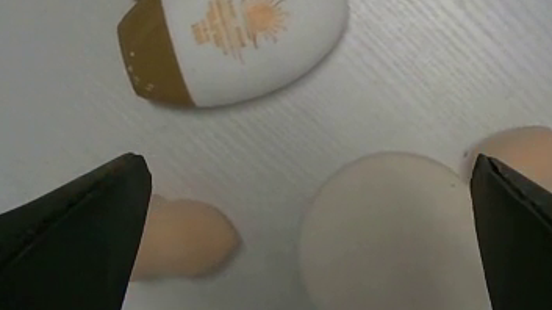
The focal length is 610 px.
In image terms, to be aligned with the gripper, the white oval bottle at <232, 30> must travel to the right.
Moving the round pale puff at <391, 273> over to the white oval bottle at <232, 30> requires a horizontal shift in the frame to the left.
The answer for where the white oval bottle at <232, 30> is vertically in the image relative to the round pale puff at <391, 273> is up.
